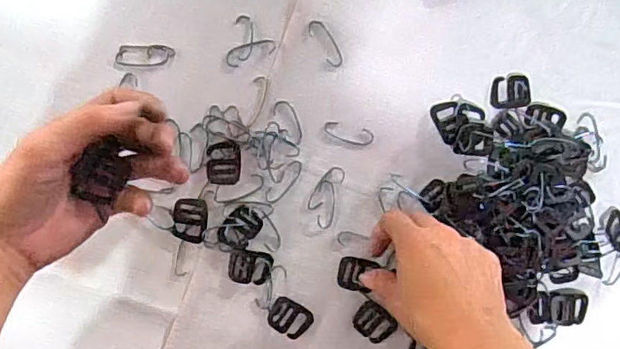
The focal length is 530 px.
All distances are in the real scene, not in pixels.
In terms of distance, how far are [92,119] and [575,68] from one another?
371mm

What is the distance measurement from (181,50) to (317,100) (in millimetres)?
109

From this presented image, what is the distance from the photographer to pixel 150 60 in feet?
1.297

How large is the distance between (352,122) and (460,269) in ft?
0.460

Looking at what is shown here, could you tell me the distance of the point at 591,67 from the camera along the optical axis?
44.0 cm

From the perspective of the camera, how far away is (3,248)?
27.4 centimetres

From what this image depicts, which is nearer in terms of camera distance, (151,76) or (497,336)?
(497,336)

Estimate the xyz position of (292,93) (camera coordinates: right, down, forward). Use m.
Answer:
(-0.014, -0.062, 0.409)

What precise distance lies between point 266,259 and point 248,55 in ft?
0.515

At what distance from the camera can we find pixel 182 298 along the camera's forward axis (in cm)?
40.7

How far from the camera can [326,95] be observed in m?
0.413

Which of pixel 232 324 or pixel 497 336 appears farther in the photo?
pixel 232 324

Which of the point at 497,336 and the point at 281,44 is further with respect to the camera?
the point at 281,44

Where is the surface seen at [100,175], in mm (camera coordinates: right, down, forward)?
(-125, 0, 316)

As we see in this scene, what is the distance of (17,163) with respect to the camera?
0.270m

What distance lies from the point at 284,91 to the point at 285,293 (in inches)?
6.15

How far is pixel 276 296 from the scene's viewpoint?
415 mm

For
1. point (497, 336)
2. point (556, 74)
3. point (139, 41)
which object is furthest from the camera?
point (556, 74)

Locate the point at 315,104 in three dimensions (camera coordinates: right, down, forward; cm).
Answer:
(0.4, -5.4, 41.2)

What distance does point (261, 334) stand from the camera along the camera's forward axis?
41.4cm

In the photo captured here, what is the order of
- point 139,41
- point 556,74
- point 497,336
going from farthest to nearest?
point 556,74
point 139,41
point 497,336

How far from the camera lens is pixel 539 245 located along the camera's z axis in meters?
0.414

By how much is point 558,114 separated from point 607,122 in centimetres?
4.5
